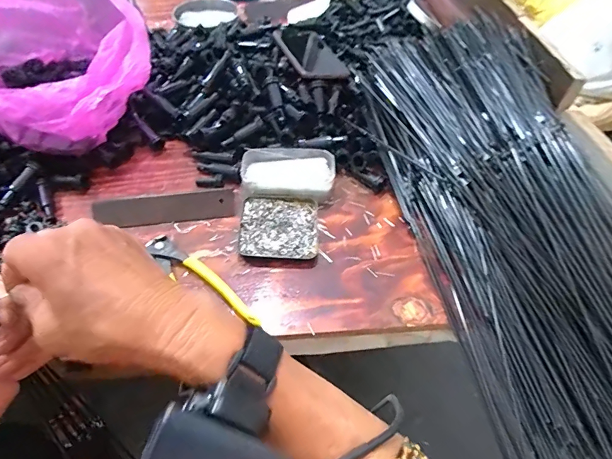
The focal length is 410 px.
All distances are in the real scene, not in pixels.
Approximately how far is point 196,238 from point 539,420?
0.395 m

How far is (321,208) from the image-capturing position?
20.94 inches

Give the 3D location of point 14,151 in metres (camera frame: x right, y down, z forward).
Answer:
(-0.383, -0.102, 0.518)

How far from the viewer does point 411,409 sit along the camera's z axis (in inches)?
42.22

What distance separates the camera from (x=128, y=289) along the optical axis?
0.217 m

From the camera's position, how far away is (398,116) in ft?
1.853

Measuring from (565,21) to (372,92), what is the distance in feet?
4.588

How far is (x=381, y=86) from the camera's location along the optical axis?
582mm

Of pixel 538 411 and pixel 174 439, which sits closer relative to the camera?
pixel 174 439

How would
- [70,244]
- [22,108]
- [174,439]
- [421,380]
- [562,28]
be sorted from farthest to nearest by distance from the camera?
[562,28]
[421,380]
[22,108]
[70,244]
[174,439]

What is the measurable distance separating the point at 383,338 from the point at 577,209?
24.6 cm

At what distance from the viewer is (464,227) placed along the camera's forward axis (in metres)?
0.487

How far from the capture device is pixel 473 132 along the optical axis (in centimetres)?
50.5

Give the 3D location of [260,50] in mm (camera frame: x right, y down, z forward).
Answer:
(-75, -290, 666)

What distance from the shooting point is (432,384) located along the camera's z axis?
3.510ft

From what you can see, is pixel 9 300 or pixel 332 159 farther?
pixel 332 159

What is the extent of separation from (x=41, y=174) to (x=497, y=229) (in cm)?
56.1

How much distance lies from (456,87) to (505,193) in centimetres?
15.8

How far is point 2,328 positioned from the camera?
0.853ft

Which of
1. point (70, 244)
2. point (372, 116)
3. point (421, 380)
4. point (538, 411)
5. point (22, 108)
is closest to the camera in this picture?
point (70, 244)

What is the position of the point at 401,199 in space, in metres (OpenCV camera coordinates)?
(0.120, -0.038, 0.533)

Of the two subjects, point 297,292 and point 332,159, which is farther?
point 332,159

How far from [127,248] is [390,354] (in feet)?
3.162
